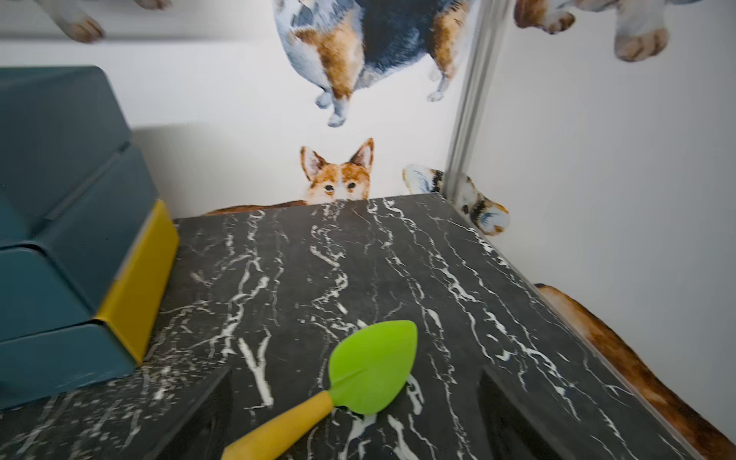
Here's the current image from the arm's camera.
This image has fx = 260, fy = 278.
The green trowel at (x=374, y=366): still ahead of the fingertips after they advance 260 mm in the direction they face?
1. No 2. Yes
1. No
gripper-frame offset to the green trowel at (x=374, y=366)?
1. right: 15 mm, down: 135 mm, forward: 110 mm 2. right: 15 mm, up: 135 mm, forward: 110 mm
1. right: 15 mm, down: 135 mm, forward: 110 mm
